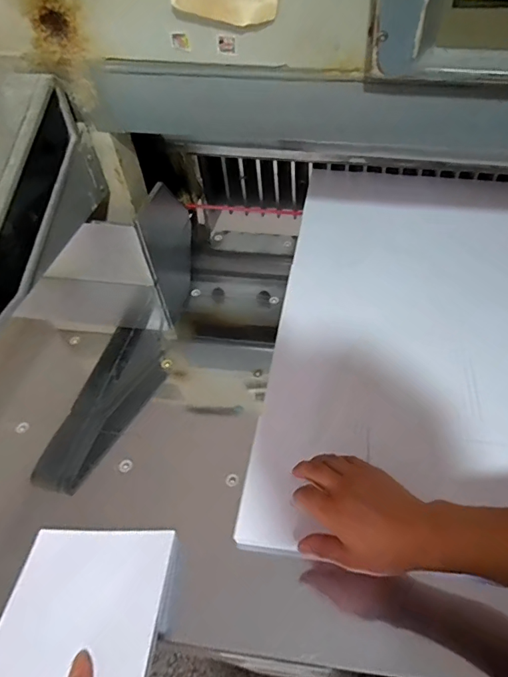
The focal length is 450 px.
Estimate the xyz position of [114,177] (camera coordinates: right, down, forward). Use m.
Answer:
(-0.230, -0.274, 0.746)

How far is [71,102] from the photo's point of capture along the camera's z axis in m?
0.64

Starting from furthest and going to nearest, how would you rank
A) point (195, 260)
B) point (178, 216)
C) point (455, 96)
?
point (195, 260), point (178, 216), point (455, 96)

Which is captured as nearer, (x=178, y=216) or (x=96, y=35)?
(x=96, y=35)

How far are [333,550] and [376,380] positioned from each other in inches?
10.43

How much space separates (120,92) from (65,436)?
1.919 ft

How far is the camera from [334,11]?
1.549 ft

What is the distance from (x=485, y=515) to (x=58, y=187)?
654mm

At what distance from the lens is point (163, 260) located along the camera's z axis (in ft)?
3.34

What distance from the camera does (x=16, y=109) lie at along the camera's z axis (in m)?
0.57

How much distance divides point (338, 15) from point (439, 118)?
0.22 metres

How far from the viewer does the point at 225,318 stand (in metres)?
1.16

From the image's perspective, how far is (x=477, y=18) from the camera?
45.0cm

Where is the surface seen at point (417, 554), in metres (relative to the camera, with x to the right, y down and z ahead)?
(0.148, 0.187, 0.418)

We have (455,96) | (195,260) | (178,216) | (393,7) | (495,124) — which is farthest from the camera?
(195,260)

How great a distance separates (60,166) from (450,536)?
654 millimetres

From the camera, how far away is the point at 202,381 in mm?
1265

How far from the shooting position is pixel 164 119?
0.67 m

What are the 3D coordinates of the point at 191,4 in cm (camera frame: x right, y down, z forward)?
(-7.7, -40.7, 49.6)

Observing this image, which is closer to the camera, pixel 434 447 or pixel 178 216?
pixel 434 447

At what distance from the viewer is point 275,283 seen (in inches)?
43.56

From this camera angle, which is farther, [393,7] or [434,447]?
[434,447]

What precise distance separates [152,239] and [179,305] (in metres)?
0.20
